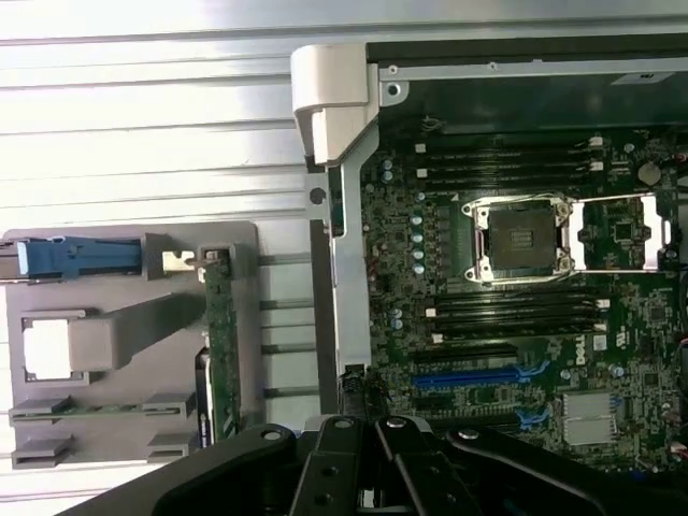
Of pixel [462, 375] and pixel [562, 97], the one with the larger depth is pixel [462, 375].
Along the camera's viewing axis, pixel [553, 230] is 36.1 centimetres out.
In the comparison between pixel [438, 401] and pixel [548, 478], the closer to the camera is pixel [548, 478].
The distance between the camera and pixel [618, 298] comes out to 36.7 centimetres.
The camera is separated from pixel [591, 319] by 36.2 centimetres.
